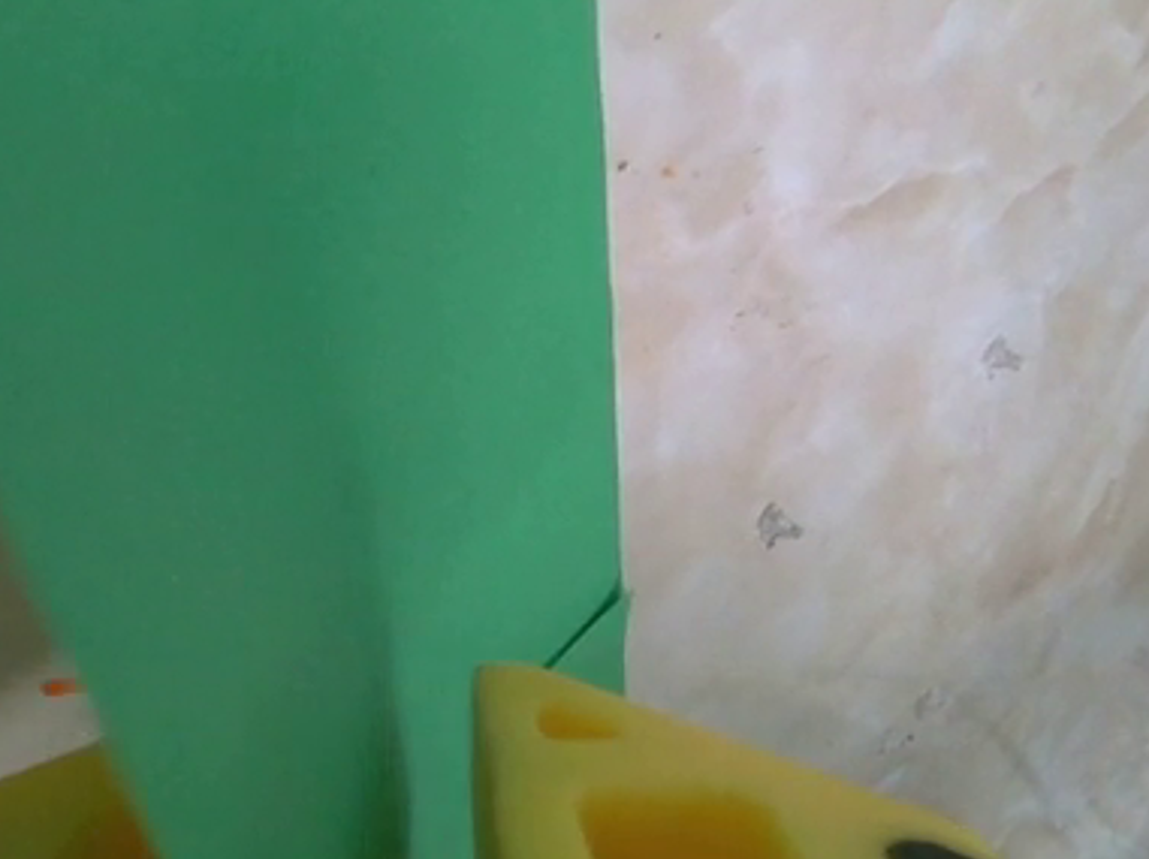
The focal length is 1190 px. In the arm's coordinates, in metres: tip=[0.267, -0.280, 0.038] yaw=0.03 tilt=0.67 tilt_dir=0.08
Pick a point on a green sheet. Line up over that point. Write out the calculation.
Green sheet: at (179, 49)
Where the gripper would land: (271, 569)
Offset right in the image ≈ -0.010 m
Offset up in the image ≈ 0.052 m
Image right, in the arm's axes = (cos(yaw), sin(yaw)) = (cos(0.03), sin(0.03)) = (1.000, 0.030)
Image up, in the arm's axes = (-sin(yaw), cos(yaw)) = (-0.030, 1.000)
Move = offset right · image right + offset up · image up = -0.010 · (1.000, 0.030) + 0.052 · (-0.030, 1.000) = (-0.012, 0.052) m
Goal = tip + move = (0.267, -0.280) + (-0.012, 0.052) = (0.255, -0.228) m
Distance to move = √((-0.012)² + 0.052²) = 0.053 m
Lined up before moving (within 0.02 m)? 0.053 ≥ 0.02, so no
